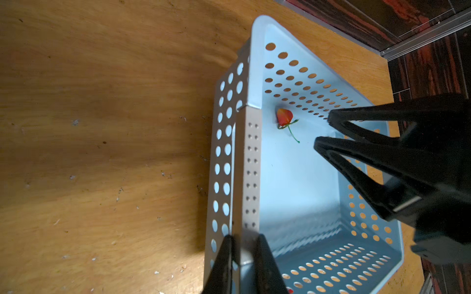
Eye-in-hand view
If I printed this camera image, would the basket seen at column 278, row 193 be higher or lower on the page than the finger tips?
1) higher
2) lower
1)
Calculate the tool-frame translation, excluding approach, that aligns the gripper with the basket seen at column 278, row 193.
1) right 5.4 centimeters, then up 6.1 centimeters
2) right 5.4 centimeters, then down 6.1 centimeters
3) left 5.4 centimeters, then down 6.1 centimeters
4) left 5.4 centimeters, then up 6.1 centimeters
2)
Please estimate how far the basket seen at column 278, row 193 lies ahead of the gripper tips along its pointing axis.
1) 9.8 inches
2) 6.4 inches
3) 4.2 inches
3)
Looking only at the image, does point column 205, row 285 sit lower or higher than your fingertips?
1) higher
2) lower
2)
